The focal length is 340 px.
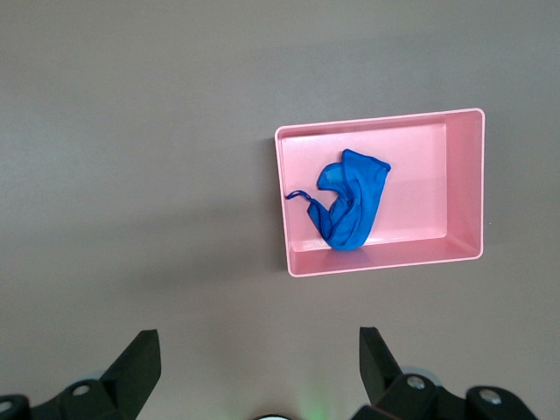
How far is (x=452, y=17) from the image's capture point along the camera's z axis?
571 mm

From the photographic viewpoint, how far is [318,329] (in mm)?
683

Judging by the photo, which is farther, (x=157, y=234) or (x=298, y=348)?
(x=298, y=348)

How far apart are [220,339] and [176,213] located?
273mm

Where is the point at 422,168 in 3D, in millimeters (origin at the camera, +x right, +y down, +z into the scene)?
(258, -79, 623)

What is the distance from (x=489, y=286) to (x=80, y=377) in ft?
2.809

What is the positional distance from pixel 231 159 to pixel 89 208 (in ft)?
0.930

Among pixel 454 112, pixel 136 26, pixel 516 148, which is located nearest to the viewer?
pixel 454 112

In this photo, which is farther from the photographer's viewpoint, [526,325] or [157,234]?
[526,325]

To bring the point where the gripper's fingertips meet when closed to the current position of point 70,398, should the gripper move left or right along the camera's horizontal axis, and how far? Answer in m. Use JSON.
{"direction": "left", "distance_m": 0.052}

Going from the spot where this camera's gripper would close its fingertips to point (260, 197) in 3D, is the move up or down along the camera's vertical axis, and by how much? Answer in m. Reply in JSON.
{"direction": "up", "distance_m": 0.086}

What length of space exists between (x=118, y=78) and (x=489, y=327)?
0.857m

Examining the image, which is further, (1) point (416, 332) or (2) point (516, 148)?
(1) point (416, 332)

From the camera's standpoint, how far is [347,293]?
0.668 m

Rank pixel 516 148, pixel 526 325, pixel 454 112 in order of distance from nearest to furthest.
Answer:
pixel 454 112 < pixel 516 148 < pixel 526 325

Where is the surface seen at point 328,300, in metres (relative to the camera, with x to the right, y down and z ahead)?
(0.092, 0.177, 0.671)

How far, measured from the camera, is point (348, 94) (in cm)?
59.4

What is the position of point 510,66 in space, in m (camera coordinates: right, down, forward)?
(0.400, -0.253, 0.587)

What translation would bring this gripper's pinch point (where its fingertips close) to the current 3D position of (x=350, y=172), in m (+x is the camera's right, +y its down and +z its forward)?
(0.132, -0.128, 0.437)

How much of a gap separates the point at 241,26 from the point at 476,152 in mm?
440

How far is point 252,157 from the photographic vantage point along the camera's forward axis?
2.016 feet

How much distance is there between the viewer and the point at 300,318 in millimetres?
678

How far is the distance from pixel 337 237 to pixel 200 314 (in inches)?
12.27

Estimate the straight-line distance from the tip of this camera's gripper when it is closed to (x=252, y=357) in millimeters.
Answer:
584

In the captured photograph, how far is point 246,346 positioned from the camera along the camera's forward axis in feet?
2.260

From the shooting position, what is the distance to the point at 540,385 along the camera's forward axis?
71.3 cm

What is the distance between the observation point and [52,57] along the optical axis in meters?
0.578
